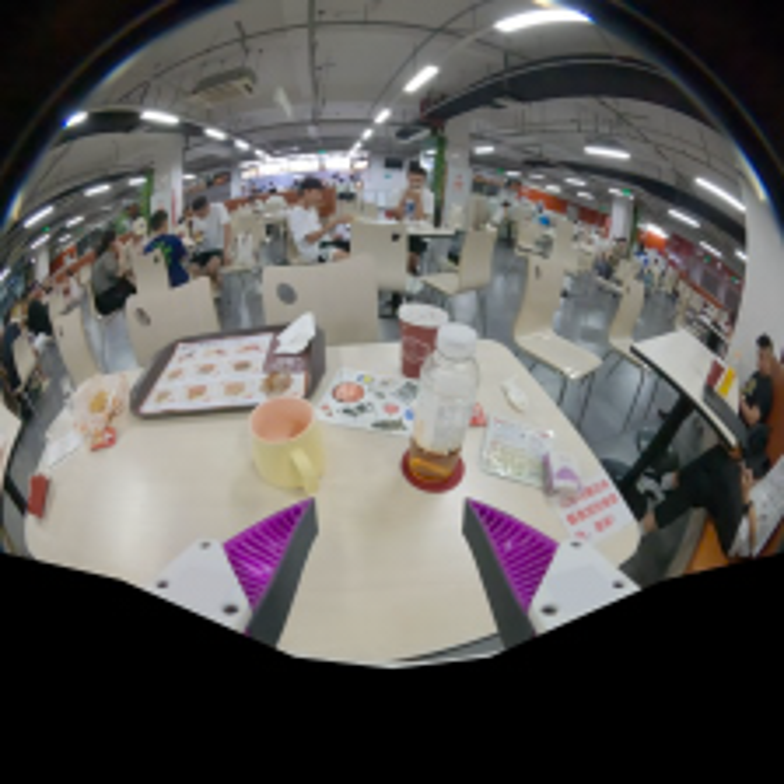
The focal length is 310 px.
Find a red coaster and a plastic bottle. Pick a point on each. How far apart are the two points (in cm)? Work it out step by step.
Red coaster: pixel (460, 474), depth ≈ 41.1 cm
Plastic bottle: pixel (449, 372), depth ≈ 30.1 cm
Difference in the image plane ≈ 14.0 cm
Depth difference = 41.1 - 30.1 = 11.0 cm
Straight-line distance = √(difference in the image plane² + depth difference²) = √(14.0² + 11.0²) = 17.8 cm
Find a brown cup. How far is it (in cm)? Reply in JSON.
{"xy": [421, 323], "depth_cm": 51.1}
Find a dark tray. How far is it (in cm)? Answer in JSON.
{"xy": [313, 362], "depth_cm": 56.2}
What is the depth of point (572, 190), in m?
5.445
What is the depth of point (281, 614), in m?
0.078
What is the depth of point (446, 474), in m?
0.389
